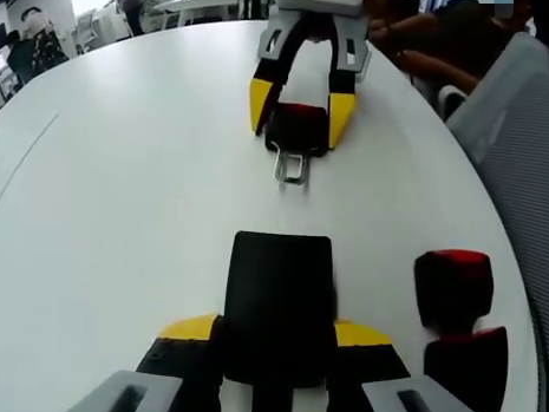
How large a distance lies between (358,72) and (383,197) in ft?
0.354

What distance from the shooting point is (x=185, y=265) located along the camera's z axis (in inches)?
5.65

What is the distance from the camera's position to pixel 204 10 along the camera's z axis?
1.816 metres

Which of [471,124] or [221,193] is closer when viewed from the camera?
[221,193]

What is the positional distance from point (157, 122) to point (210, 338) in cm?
21.9

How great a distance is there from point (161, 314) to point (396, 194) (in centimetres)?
18.7

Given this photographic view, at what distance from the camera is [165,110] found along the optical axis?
0.240 meters

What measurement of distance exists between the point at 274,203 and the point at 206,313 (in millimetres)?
86

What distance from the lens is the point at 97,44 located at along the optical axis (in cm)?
267.1

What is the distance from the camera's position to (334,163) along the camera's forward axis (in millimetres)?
198

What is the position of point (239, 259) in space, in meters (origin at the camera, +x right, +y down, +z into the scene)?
(-0.016, 0.024, 0.110)

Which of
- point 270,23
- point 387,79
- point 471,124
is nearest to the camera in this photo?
point 270,23

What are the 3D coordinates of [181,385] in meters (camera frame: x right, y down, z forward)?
(-0.027, 0.053, 0.055)

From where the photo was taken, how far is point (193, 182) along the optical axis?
0.595ft

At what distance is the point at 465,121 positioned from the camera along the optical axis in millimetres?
230

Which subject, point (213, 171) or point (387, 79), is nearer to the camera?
point (213, 171)

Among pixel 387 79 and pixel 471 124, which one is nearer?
pixel 471 124

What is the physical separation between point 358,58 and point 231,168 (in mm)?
144

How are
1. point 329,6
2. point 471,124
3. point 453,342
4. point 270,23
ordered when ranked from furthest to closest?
1. point 471,124
2. point 270,23
3. point 329,6
4. point 453,342

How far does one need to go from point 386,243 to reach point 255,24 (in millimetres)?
623

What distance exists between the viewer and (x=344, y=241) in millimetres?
158

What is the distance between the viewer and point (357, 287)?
0.457ft

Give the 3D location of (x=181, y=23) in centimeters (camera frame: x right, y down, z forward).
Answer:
(-76.1, -149.8, 153.9)
